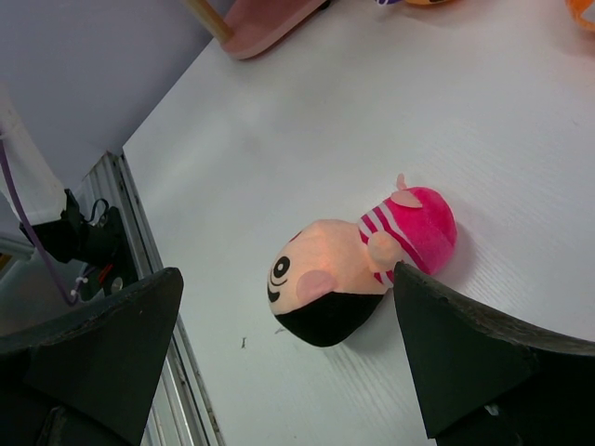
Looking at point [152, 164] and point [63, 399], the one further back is point [152, 164].
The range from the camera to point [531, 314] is 276 millimeters.
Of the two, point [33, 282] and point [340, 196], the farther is point [33, 282].
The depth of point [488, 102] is 359 millimeters.
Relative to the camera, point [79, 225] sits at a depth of 554 millimeters.
